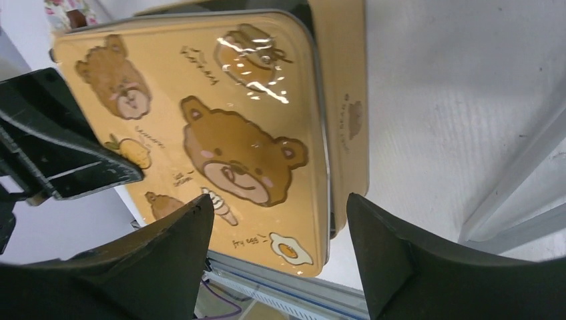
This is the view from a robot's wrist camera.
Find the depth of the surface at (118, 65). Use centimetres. 17.4 cm.
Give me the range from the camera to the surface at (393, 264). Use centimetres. 8.6 cm.
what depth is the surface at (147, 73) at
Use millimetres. 166 mm.
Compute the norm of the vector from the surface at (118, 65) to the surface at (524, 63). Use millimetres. 226 mm.
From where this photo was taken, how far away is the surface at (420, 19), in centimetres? 16.4 cm.
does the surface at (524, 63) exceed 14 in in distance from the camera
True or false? False.
